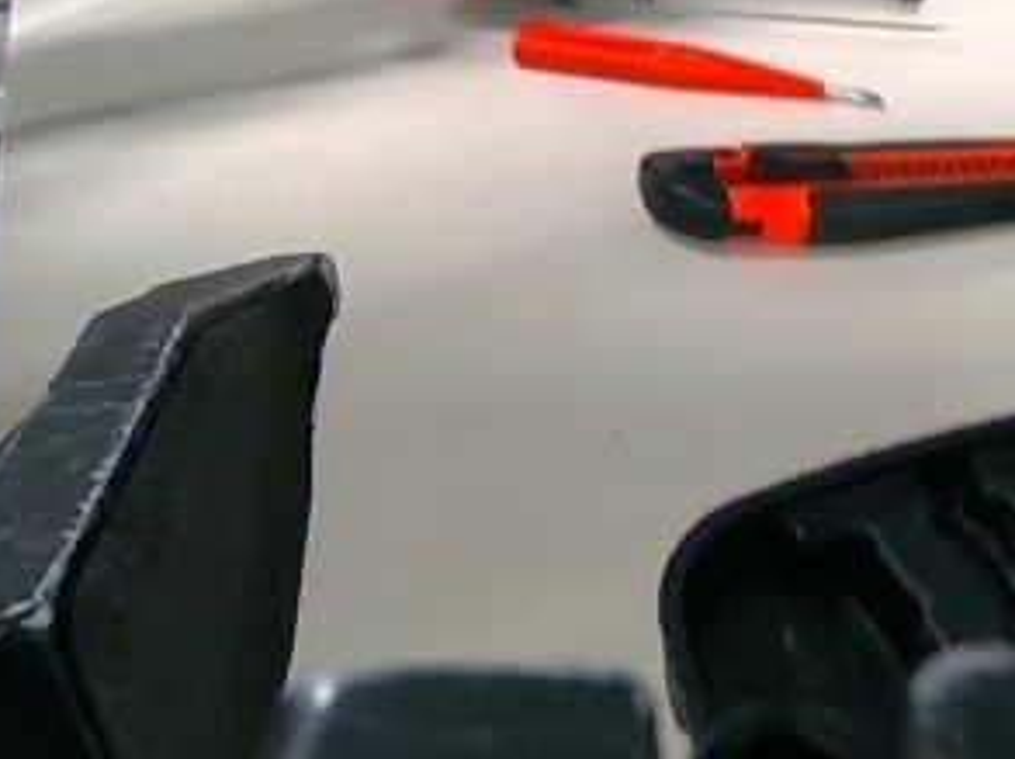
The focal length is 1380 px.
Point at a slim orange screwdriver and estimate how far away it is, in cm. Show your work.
Position in the image: (552, 46)
Endpoints: (518, 41), (874, 95)
Size in the image = √((874 − 518)² + (95 − 41)²) = 360 px
Real size ≈ 11.7 cm
Distance = focal length × real size ÷ size in the image = 1380 × 11.7 ÷ 360 = 44.8 cm
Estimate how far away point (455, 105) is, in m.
0.429
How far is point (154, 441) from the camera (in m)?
0.067
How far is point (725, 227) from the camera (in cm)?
36.7
